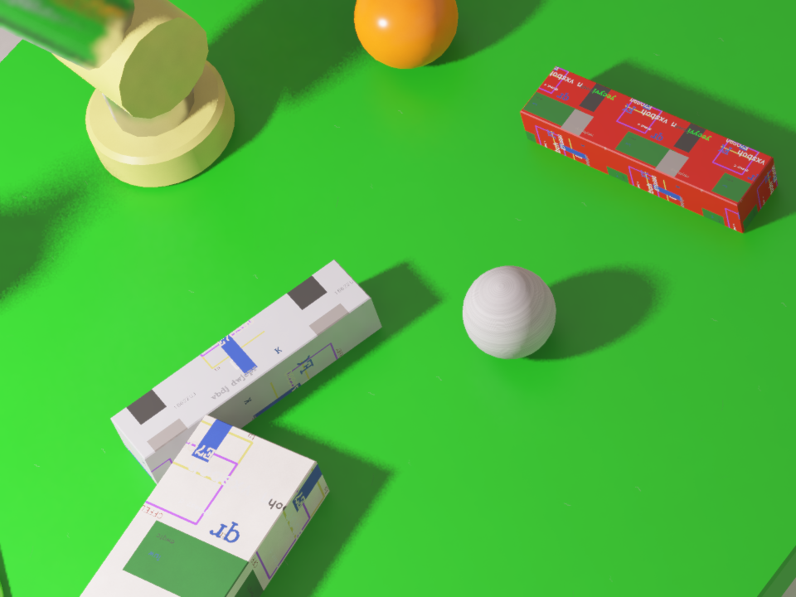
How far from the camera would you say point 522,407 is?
6.532 ft

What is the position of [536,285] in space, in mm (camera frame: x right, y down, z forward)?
(92, -9, 1980)

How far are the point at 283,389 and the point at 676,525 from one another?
0.29m

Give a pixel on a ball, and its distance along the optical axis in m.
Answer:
(509,312), 1.967 m

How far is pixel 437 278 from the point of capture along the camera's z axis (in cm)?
206.7

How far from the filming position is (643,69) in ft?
7.00

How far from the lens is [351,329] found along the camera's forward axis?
2.03 meters

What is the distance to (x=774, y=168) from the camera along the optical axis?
2033 millimetres

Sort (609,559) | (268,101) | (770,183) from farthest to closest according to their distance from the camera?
(268,101), (770,183), (609,559)

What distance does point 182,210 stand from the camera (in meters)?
2.15

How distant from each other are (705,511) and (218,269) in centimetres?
41.0

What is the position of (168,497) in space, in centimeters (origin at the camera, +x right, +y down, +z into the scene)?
(-15.1, 13.1, 196.1)

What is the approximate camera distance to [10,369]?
82.66 inches

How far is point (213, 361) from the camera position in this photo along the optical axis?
2.02 m

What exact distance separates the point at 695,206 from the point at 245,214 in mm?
327

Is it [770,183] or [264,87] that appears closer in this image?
[770,183]

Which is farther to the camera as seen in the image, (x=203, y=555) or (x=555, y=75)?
(x=555, y=75)

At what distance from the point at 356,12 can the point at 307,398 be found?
302mm
